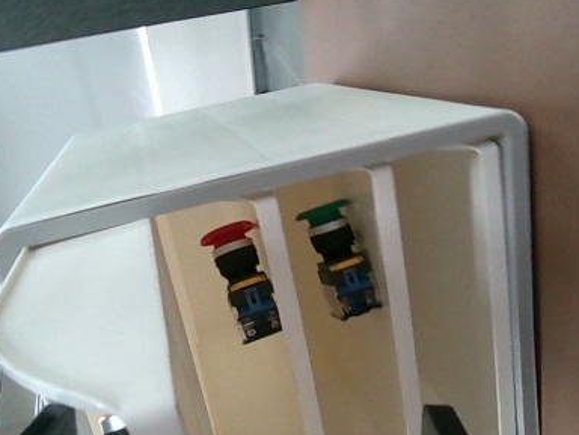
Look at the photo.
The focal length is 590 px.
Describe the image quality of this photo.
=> The photo is somewhat soft and grainy, but the main objects are still recognizable.
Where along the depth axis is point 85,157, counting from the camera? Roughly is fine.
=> From the look of it, point 85,157 is 435 mm from the camera.
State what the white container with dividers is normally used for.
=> Sorting and storing small parts
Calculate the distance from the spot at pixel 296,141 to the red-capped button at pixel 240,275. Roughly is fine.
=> The Euclidean distance from the spot at pixel 296,141 to the red-capped button at pixel 240,275 measures 99 mm.
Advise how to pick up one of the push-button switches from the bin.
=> Grip it gently around its body and lift it clear of the dividers without pressing the cap.
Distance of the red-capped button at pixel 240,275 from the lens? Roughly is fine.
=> From the lens, the red-capped button at pixel 240,275 is about 384 mm away.
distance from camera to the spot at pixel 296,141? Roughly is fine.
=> From the look of it, the spot at pixel 296,141 is 345 mm from the camera.
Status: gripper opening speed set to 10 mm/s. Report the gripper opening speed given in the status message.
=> 10 mm/s
